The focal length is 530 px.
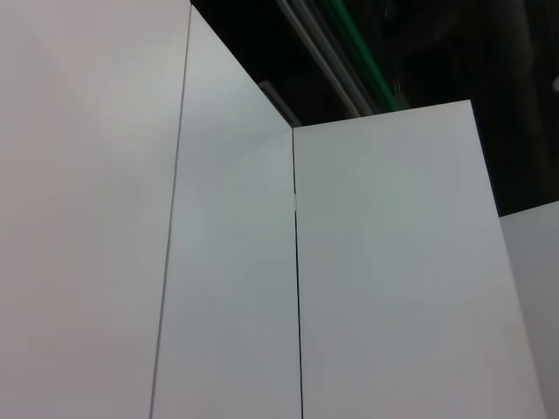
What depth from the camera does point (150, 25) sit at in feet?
2.544

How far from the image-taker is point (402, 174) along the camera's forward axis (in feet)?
4.012

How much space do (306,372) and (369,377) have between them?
0.121 m

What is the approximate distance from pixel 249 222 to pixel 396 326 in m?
0.357

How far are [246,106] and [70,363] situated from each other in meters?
0.689

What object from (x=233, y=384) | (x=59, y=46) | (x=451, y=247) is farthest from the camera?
(x=451, y=247)

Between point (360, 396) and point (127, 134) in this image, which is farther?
point (360, 396)

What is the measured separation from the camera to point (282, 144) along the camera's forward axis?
1250mm

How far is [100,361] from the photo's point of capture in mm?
551

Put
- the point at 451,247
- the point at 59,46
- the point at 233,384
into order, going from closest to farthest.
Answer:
the point at 59,46
the point at 233,384
the point at 451,247

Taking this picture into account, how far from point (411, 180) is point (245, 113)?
1.360ft

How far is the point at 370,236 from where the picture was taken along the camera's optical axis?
116.1 cm

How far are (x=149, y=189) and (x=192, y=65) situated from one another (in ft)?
0.933

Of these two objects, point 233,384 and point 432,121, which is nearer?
point 233,384

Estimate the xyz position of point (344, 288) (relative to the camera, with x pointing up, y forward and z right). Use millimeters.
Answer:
(-161, 1113, 148)

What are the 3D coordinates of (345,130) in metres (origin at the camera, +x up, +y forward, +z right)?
(0.201, 1.314, 0.177)

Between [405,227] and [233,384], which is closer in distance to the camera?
[233,384]

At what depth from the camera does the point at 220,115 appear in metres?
0.951

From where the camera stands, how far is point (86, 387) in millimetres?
527

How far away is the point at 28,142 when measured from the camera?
50.7cm

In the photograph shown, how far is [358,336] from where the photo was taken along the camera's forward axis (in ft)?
3.455

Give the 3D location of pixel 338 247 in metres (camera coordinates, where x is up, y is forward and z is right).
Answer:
(-0.078, 1.167, 0.142)

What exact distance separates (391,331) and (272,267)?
0.862 ft
